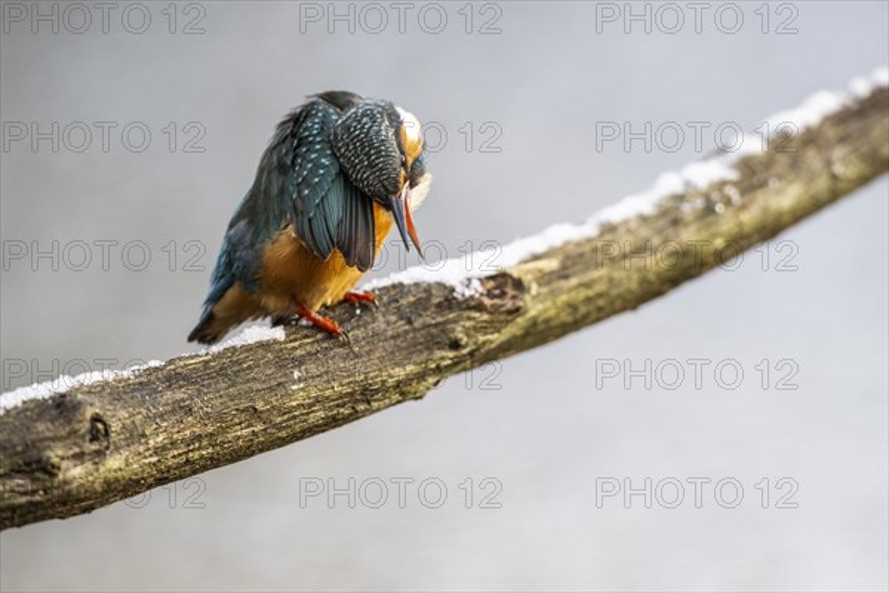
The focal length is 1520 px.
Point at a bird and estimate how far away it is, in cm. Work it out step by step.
Pixel: (316, 212)
Opposite edges: (212, 343), (399, 108)
Size in the image = sqrt((399 - 212)**2 + (343 - 108)**2) = 300 px
Physical size ~ 11.5 cm
Depth = focal length * physical size / size in the image = 1520 * 11.5 / 300 = 58.3 cm
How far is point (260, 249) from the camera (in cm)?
59.7
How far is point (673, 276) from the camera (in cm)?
47.7
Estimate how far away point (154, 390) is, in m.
0.461
